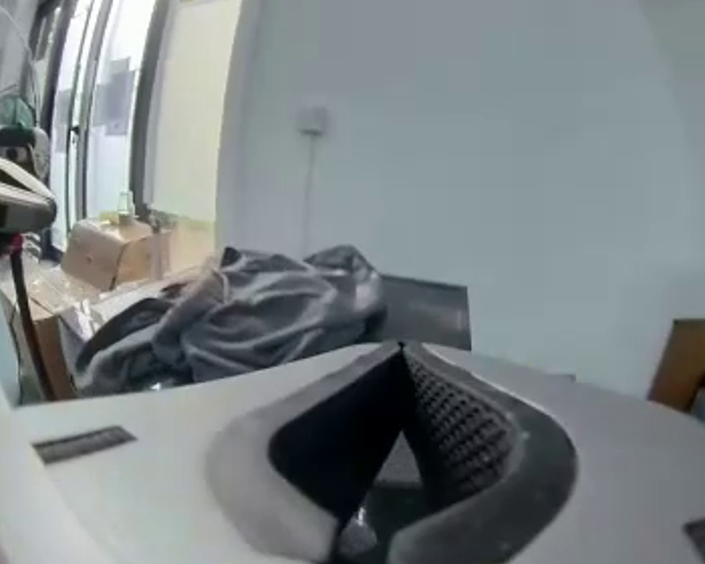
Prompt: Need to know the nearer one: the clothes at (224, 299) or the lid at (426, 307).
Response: The clothes is in front.

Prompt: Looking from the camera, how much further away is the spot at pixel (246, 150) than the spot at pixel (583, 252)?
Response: About 24.4 cm further away.

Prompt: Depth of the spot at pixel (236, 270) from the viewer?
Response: About 47.6 cm from the camera.

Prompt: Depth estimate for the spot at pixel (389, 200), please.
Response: Somewhere near 89.6 cm.

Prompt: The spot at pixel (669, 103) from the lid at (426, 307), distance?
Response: It's about 97.3 cm.

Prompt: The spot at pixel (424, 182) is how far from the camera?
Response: The camera is 84.2 cm from the spot at pixel (424, 182).

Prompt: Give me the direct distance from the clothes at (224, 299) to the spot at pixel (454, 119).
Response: 75.0 cm

